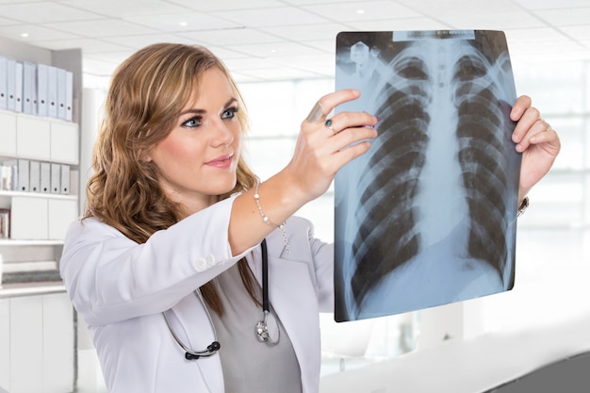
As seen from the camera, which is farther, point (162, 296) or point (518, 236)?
point (518, 236)

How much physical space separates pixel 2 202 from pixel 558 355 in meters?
4.89

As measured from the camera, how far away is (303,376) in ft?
4.21

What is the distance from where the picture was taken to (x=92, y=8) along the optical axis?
6141mm

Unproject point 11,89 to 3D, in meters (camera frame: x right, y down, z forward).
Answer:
(-1.82, -0.69, 5.79)

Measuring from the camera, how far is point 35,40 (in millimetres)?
7152

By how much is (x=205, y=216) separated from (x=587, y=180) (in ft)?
28.8

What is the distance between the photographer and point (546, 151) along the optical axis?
1.24m

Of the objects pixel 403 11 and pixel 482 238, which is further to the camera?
pixel 403 11

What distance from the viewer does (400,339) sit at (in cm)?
840

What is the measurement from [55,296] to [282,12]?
2.51m

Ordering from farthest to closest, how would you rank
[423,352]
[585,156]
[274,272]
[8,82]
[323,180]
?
[585,156] → [8,82] → [423,352] → [274,272] → [323,180]

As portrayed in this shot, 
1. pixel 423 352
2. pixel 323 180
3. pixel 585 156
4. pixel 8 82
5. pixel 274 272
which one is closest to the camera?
pixel 323 180

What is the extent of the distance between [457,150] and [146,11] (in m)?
5.41

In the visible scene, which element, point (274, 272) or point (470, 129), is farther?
point (274, 272)

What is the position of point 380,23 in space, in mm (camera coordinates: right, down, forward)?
(633, -1288, 6707)

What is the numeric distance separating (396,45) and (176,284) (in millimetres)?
371

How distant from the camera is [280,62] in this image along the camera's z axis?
8.63 meters

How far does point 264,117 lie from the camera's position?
34.7 ft

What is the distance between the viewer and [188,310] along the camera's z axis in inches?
47.8

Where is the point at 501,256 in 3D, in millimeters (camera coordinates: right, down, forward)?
(283, 83, 1235)

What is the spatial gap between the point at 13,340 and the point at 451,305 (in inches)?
125

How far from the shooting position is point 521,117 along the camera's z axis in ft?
3.90
